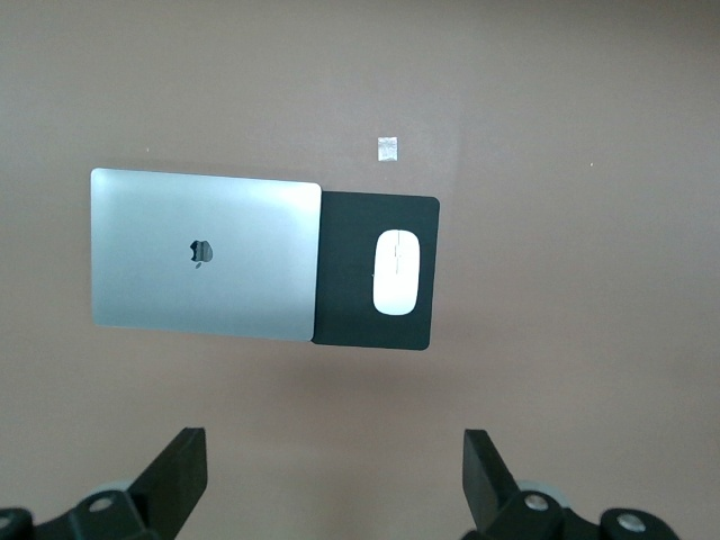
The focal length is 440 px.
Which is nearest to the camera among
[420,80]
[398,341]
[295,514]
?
[420,80]

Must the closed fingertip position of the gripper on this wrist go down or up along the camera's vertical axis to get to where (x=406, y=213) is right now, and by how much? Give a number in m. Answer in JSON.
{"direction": "up", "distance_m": 0.142}

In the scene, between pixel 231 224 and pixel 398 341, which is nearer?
pixel 231 224

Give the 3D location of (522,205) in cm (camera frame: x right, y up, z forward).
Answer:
(20.6, 9.0, 56.5)

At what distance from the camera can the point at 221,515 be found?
2.102 ft

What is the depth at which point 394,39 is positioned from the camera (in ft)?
1.760

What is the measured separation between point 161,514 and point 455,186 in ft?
1.671

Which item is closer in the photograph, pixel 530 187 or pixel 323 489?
pixel 530 187

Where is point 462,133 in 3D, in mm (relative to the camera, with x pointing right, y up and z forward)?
(126, 180, 552)

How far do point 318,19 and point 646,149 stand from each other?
444 mm

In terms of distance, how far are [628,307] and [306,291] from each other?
432 millimetres

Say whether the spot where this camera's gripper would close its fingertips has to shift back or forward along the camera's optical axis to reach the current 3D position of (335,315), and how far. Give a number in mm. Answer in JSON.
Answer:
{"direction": "forward", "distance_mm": 425}

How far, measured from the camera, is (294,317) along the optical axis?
22.72 inches

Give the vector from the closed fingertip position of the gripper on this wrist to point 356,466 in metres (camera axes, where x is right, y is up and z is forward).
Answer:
(0.000, -0.213, 0.461)

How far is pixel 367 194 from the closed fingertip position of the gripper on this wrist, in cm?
43.4

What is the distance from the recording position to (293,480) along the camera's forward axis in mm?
630

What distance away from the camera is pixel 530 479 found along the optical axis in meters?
0.624

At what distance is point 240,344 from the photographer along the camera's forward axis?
60.0 cm

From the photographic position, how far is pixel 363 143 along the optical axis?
55.6 centimetres

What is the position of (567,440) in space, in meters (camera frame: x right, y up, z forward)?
(0.289, -0.235, 0.613)

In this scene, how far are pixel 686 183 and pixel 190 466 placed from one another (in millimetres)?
656

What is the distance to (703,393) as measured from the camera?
59.9cm

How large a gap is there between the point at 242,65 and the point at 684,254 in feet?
2.045

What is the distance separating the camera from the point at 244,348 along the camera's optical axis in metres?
0.601

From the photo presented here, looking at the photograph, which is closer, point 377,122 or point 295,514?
point 377,122

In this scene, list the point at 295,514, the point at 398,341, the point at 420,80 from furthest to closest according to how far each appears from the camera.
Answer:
the point at 295,514, the point at 398,341, the point at 420,80

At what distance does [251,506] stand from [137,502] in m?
0.605
